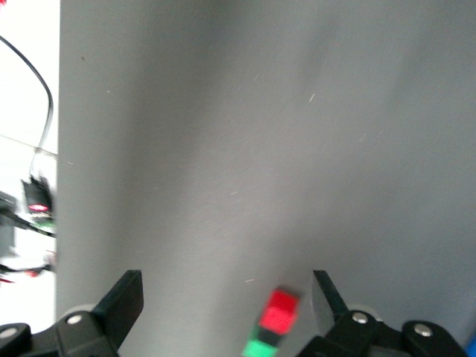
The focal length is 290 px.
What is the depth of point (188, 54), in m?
0.313
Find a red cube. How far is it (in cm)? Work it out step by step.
Position in the image: (280, 314)
Edge pixels: (272, 331), (289, 294)
Size in the image = √((289 - 272)² + (331 - 294)²) = 41 px
Physical size ≈ 5.1 cm
Depth = focal length × physical size / size in the image = 290 × 5.1 / 41 = 36.1 cm
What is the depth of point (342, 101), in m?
0.298
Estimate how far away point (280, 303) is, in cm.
37.6
